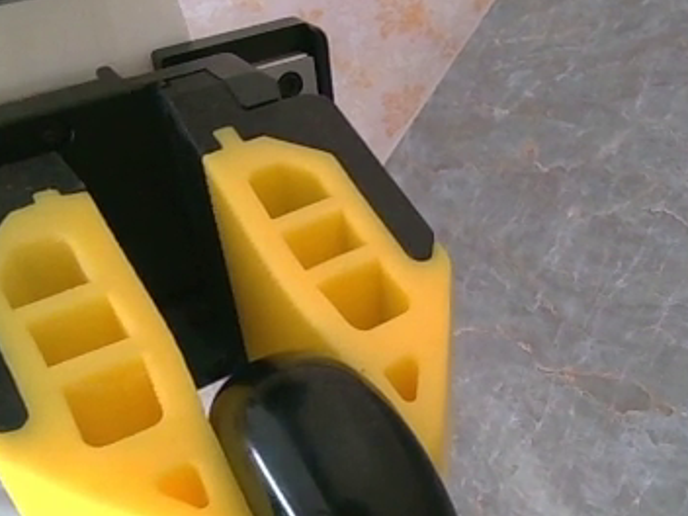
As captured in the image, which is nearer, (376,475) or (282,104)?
(376,475)

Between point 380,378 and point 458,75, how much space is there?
57.6 cm

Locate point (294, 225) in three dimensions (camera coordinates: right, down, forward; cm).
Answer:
(-0.7, -0.5, 11.7)

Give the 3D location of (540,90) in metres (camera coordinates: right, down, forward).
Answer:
(0.138, -0.116, 0.538)

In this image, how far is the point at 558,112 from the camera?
510mm

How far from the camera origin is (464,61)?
0.65 m

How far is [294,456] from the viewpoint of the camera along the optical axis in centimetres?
8.5

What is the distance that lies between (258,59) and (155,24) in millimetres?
21

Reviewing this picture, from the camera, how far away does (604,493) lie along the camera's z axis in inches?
13.69

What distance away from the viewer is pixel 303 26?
0.16 metres

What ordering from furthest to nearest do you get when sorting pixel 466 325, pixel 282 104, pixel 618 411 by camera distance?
pixel 466 325 → pixel 618 411 → pixel 282 104

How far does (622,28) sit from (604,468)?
11.38 inches

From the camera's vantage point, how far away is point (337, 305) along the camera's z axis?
0.370 ft

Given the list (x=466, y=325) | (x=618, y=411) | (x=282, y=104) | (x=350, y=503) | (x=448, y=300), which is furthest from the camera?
(x=466, y=325)

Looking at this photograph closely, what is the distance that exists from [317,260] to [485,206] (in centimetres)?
42.8

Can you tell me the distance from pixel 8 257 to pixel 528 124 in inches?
18.45

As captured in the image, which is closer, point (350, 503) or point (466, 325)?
point (350, 503)

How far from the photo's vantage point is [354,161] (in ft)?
0.41

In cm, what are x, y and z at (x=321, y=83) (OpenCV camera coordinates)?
(-0.4, -3.6, 16.5)

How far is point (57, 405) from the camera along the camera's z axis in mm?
94

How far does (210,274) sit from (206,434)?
0.06 meters

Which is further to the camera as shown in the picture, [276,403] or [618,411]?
[618,411]

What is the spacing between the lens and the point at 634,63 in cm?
46.7
